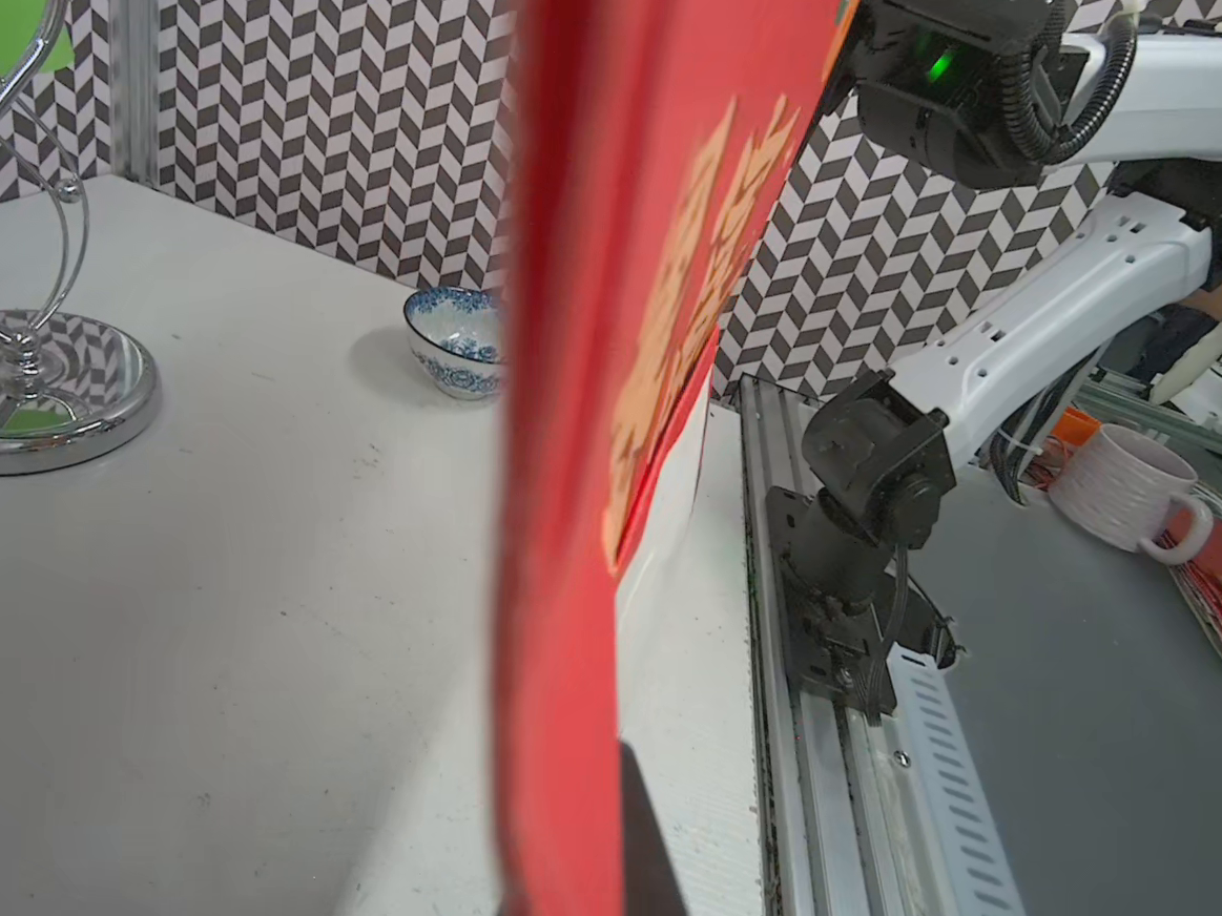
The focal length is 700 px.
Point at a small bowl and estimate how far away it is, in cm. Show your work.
Position in the image: (453, 319)
Edge pixels: (450, 287), (458, 398)
Size in the image = sqrt((458 - 450)^2 + (398 - 287)^2) = 111 px
Real size ≈ 10.1 cm
Distance from the camera = focal length * real size / size in the image = 700 * 10.1 / 111 = 63.7 cm
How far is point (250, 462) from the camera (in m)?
0.454
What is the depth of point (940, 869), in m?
0.363
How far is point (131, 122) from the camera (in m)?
0.761
